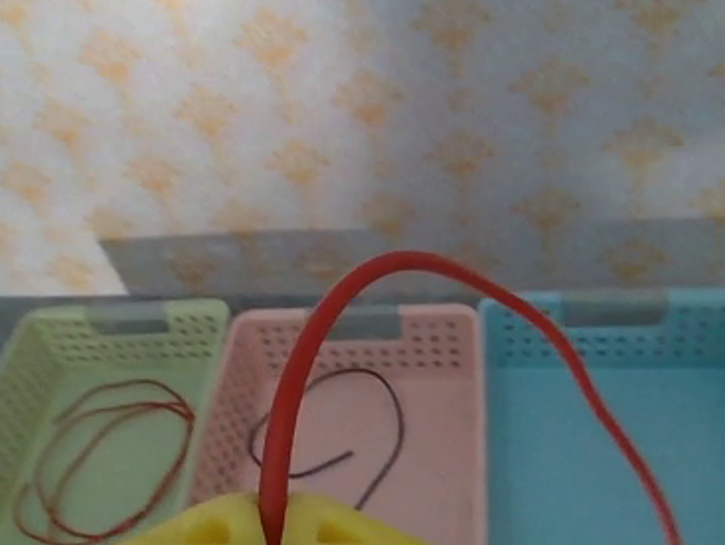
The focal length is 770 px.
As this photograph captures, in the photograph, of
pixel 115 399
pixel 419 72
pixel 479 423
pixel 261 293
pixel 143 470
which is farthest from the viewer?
pixel 261 293

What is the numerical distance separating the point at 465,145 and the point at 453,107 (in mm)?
38

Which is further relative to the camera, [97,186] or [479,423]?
[97,186]

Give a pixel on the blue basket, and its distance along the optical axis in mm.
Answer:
(538, 468), 624 mm

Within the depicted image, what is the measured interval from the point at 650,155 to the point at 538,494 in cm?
28.5

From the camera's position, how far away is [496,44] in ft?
1.95

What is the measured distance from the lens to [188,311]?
687mm

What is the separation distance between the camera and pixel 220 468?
1.999 feet

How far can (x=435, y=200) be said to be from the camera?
2.307 ft

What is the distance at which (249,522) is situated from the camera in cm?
8.3

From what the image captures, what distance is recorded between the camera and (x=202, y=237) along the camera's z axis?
76.9 centimetres

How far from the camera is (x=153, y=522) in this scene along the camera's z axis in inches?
24.67

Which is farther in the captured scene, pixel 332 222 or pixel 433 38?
pixel 332 222

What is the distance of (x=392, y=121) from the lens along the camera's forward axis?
650mm

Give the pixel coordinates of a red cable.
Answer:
[388, 259]

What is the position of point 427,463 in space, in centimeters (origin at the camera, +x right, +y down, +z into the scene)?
(5.1, 15.3, 63.7)

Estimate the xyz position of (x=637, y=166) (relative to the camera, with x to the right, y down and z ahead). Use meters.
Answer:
(0.224, -0.087, 0.658)

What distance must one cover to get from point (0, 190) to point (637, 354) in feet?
2.03

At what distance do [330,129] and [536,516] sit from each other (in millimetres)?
348
